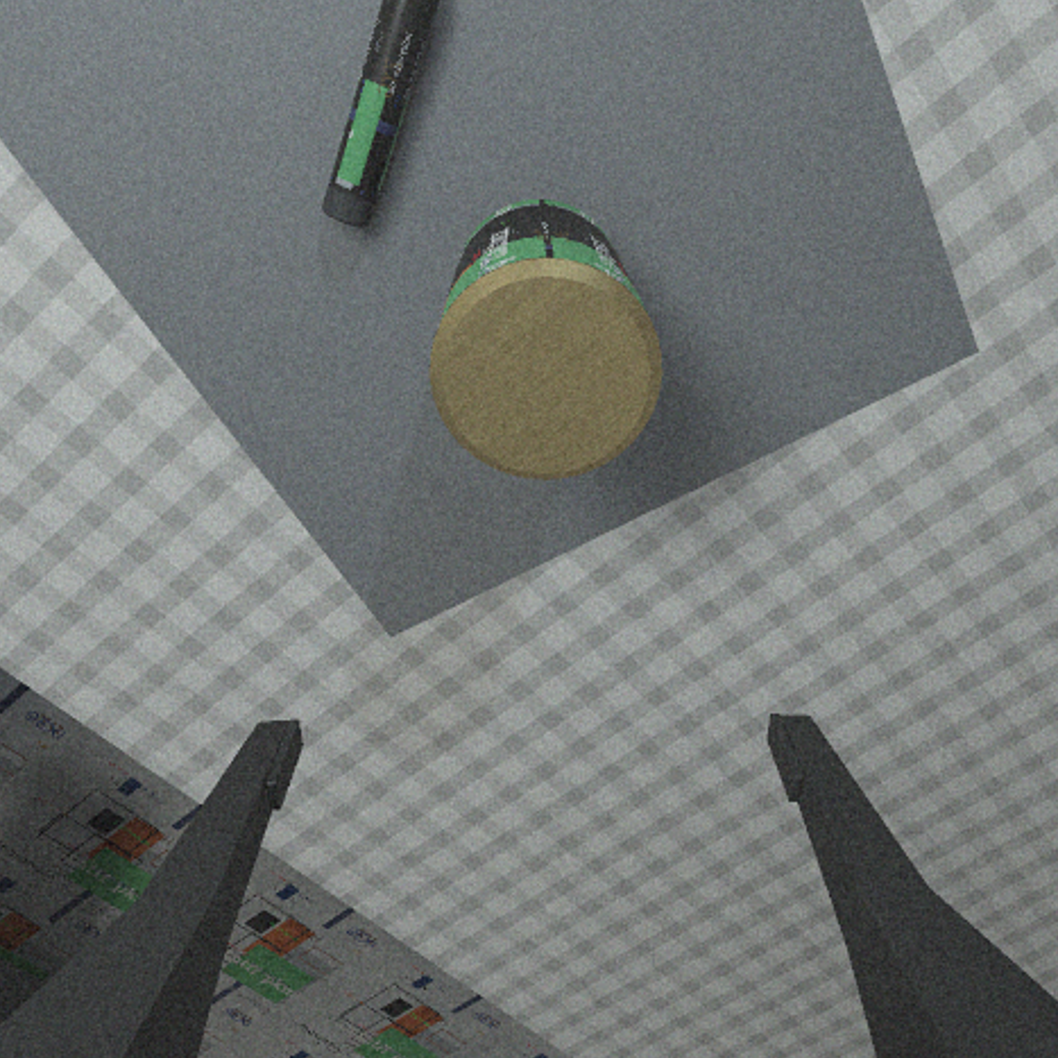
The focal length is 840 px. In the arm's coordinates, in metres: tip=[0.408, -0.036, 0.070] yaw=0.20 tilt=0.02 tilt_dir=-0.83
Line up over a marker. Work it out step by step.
Marker: pixel (386, 78)
Spot straight below the gripper: (530, 476)
Error right in the picture ~ -0.048 m
Error up in the picture ~ 0.107 m
Picture right, in the arm's axes = (cos(yaw), sin(yaw)) = (cos(0.20), sin(0.20)) = (0.980, 0.199)
Picture up, in the arm's axes = (-sin(yaw), cos(yaw)) = (-0.199, 0.980)
Move = error right * picture right + error up * picture up = -0.048 * (0.980, 0.199) + 0.107 * (-0.199, 0.980) = (-0.068, 0.095) m
New position = tip + move = (0.408, -0.036) + (-0.068, 0.095) = (0.340, 0.059) m
Distance to move = sqrt((-0.068)**2 + 0.095**2) = 0.117 m
Lined up before the move (within 0.02 m)? 0.117 >= 0.02, so no
